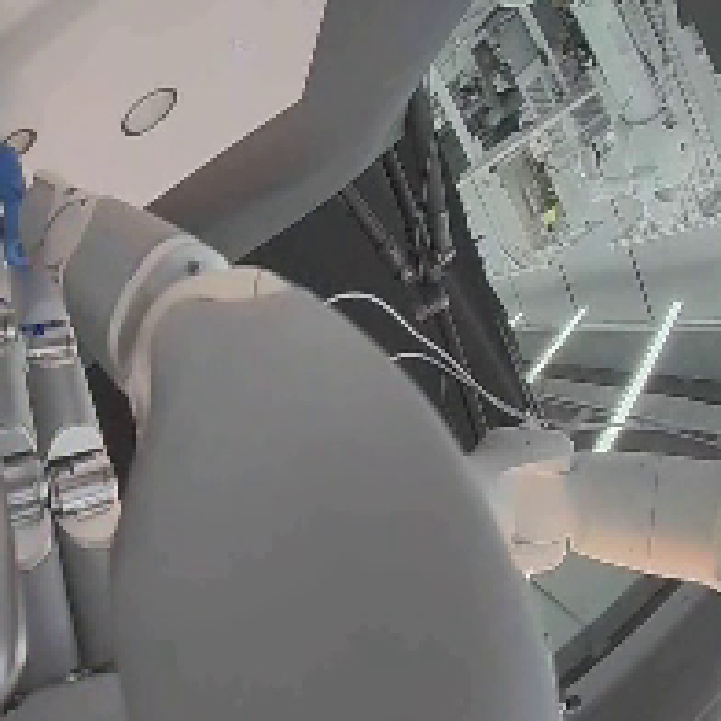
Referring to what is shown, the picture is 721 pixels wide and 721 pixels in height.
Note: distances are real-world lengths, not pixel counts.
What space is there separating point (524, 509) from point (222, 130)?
1.337 feet

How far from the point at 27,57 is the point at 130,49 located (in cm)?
3.5

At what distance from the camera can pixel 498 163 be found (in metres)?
3.773

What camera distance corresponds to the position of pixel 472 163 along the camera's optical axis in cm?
366.8

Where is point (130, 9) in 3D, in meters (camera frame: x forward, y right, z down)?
(0.104, -0.053, -0.073)

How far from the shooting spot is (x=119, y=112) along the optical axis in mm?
140

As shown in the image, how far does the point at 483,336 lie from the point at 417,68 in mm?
1346

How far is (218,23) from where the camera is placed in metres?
0.143

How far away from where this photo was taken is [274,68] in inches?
8.10

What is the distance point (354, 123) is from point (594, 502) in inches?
14.35

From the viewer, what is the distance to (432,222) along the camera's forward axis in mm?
738

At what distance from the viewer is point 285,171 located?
0.395m

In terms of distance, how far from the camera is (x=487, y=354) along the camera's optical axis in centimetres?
166.6

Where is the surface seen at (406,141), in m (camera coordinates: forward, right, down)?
(0.726, 0.078, -0.255)

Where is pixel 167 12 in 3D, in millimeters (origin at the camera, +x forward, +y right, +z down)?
(118, -48, -79)

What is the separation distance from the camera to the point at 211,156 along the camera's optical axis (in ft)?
0.810
